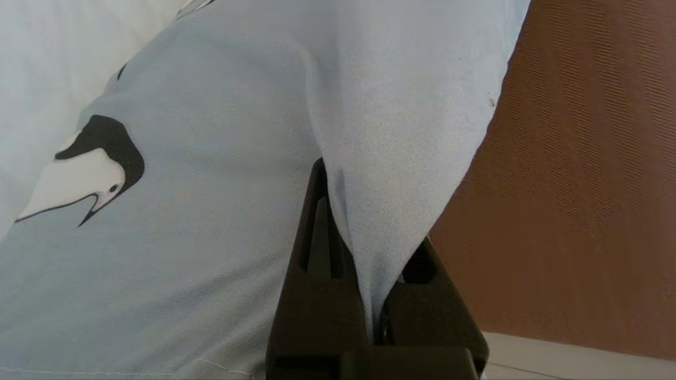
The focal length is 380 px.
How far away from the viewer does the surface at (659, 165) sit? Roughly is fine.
333 mm.
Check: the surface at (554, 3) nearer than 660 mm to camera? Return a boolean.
True
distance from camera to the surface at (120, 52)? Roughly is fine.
434 mm.
